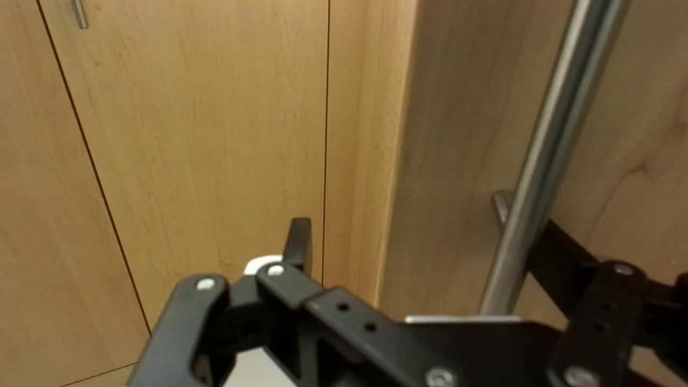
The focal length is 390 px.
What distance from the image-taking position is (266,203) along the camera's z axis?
0.827 m

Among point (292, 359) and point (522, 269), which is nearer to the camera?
point (292, 359)

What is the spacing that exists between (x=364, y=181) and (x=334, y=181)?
2.77 inches

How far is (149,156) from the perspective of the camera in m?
0.678

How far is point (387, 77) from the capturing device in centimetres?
68.9

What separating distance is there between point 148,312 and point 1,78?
20.15 inches

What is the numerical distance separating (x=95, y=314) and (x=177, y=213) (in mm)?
274

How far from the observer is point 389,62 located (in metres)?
0.673

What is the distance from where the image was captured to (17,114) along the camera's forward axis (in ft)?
1.871

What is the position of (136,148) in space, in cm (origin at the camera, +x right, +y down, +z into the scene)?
(-35.3, -7.8, 66.3)

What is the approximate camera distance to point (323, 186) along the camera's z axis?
2.841 ft

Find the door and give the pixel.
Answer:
(446, 162)

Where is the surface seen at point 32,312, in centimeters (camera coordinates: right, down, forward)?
(-58.1, 21.9, 73.2)

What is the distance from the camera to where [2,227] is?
636mm

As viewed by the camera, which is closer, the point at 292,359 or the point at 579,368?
the point at 579,368

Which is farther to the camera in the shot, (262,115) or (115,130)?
(262,115)

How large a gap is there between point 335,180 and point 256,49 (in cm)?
32.4

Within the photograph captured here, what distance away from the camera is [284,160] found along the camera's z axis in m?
0.793
